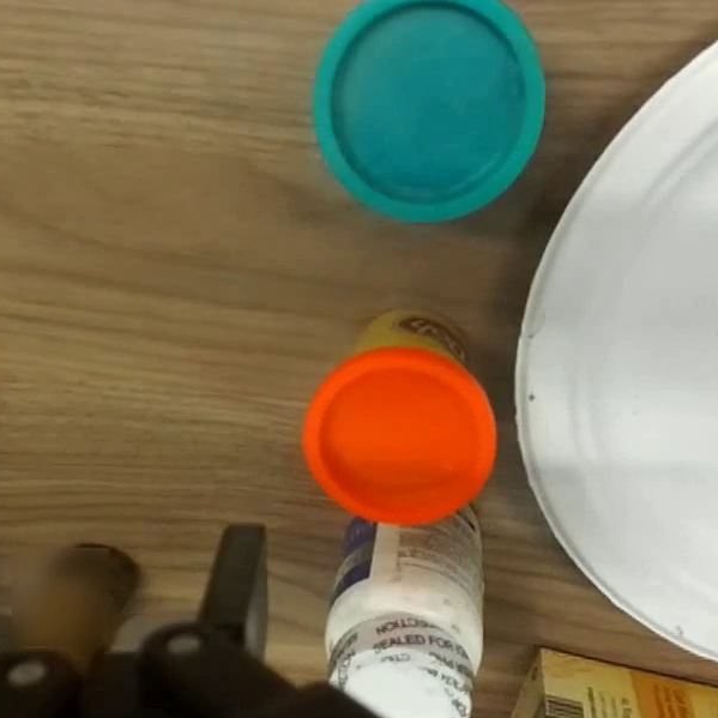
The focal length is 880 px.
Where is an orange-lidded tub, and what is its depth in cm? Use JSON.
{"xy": [402, 433], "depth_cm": 23.3}
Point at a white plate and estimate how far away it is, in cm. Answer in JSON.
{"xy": [610, 397], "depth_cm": 26.9}
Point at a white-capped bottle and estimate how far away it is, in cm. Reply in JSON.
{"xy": [414, 622], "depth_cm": 23.3}
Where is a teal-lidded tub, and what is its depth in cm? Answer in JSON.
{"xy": [429, 107], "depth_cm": 19.6}
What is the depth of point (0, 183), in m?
0.27
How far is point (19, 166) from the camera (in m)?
0.27
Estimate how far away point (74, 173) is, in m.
0.27
